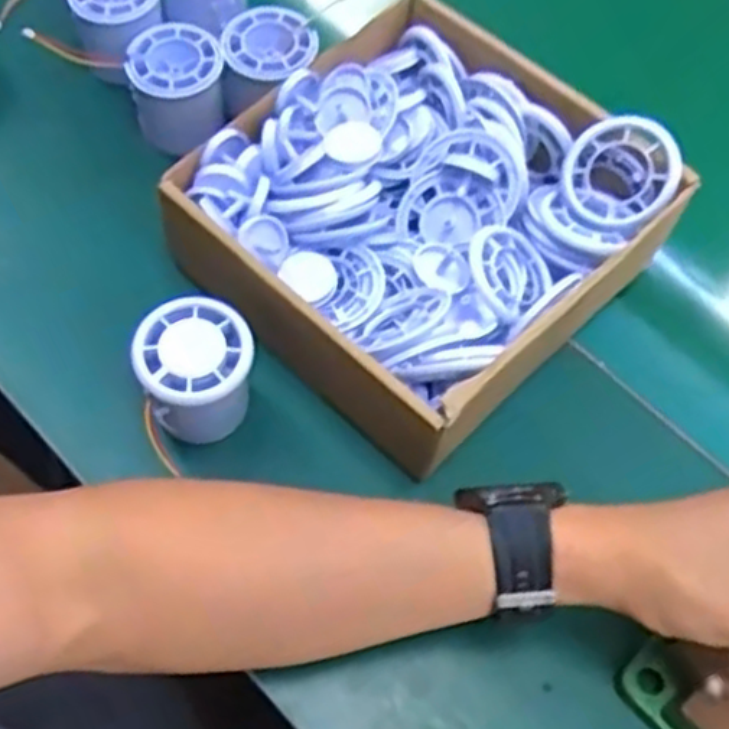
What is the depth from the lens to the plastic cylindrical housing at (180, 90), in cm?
54.7
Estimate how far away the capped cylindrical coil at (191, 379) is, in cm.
46.3
